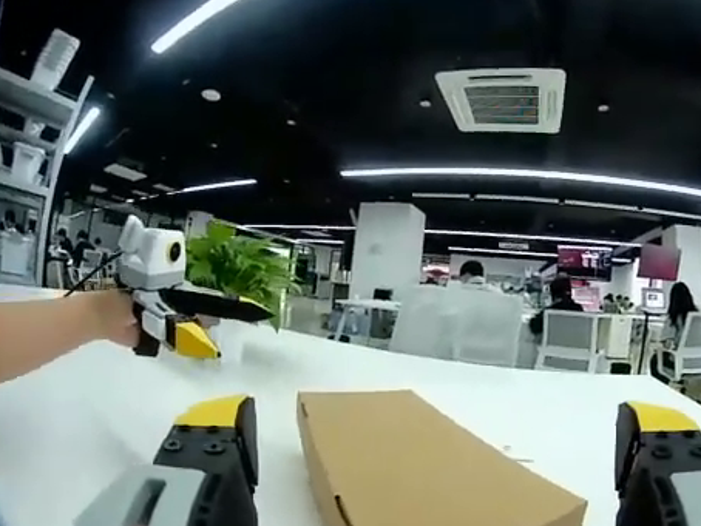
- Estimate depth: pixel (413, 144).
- The camera is 3.47m from pixel (413, 144).
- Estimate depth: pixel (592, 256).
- The camera is 2.62m from pixel (592, 256).
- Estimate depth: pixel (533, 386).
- The camera is 0.69m from pixel (533, 386).
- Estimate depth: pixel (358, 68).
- The camera is 2.36m from pixel (358, 68).
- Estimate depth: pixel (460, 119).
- The camera is 2.51m from pixel (460, 119).
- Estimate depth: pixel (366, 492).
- The camera is 0.18m from pixel (366, 492).
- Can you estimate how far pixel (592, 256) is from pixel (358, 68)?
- It comes to 2.88m.
